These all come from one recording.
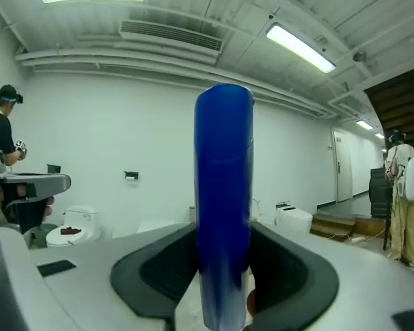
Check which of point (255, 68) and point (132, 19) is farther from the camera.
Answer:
Point (255, 68), it's more distant.
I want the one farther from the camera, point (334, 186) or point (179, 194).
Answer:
That's point (334, 186).
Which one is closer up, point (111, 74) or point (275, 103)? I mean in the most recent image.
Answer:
Looks like point (111, 74).
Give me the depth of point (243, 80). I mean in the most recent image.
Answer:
About 201 cm.
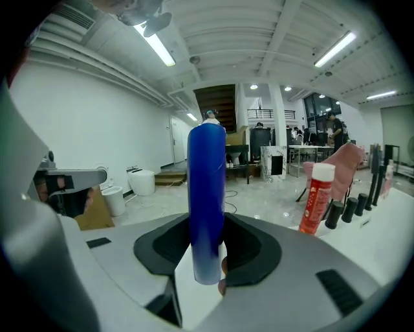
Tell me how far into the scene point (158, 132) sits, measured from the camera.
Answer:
I'd say 312 cm.
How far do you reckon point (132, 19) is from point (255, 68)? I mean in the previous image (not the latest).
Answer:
Straight line: 198 cm.
